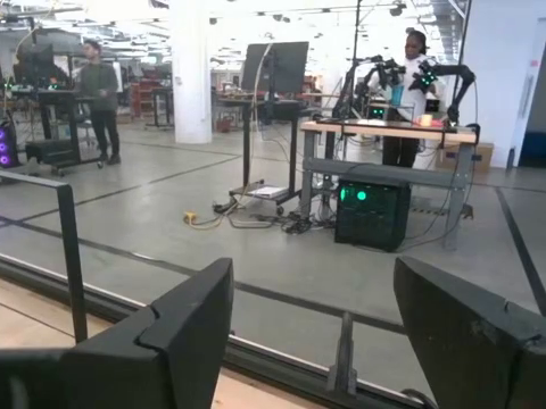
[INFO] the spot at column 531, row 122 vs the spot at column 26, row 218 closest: The spot at column 26, row 218.
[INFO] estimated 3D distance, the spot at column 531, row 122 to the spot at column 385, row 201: 15 ft.
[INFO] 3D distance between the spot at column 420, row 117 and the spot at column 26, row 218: 11 ft.
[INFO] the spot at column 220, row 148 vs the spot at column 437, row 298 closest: The spot at column 437, row 298.
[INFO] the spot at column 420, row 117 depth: 10 ft.
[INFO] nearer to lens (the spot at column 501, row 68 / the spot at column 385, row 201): The spot at column 385, row 201.
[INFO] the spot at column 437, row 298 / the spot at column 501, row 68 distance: 21 ft.
